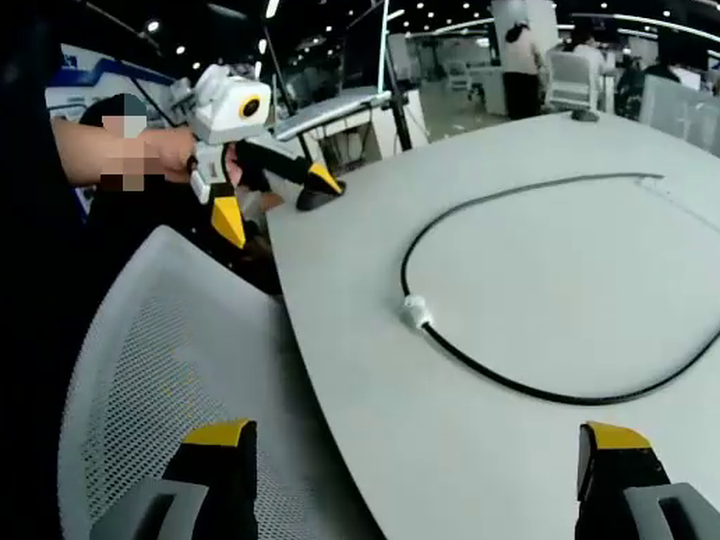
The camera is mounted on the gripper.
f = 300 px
Camera-wise, pixel (357, 371) or pixel (376, 516), which is closer?
Pixel (376, 516)
Would pixel (272, 221) be farther from the viewpoint than pixel (396, 268)?
Yep
Pick the farther one: pixel (371, 190) or pixel (355, 223).
Pixel (371, 190)
